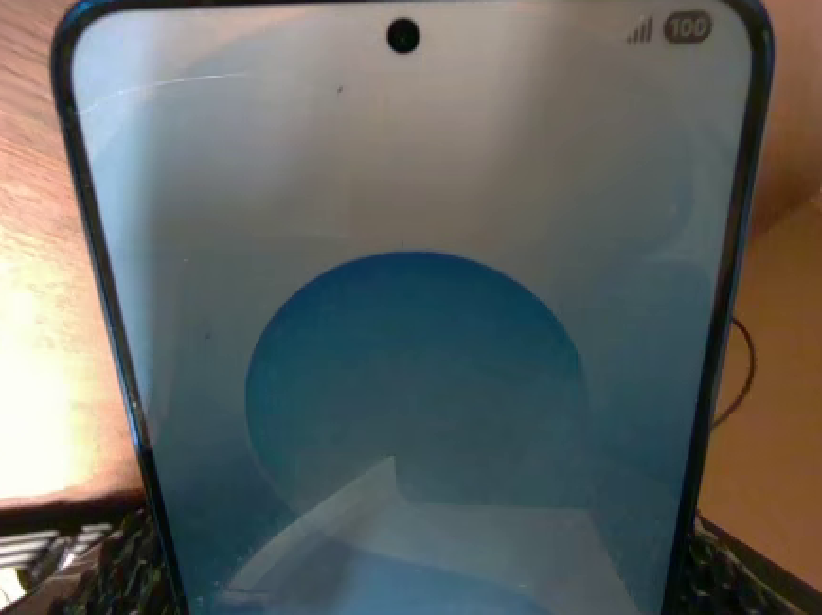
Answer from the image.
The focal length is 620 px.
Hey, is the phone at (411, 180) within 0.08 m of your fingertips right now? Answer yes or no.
yes
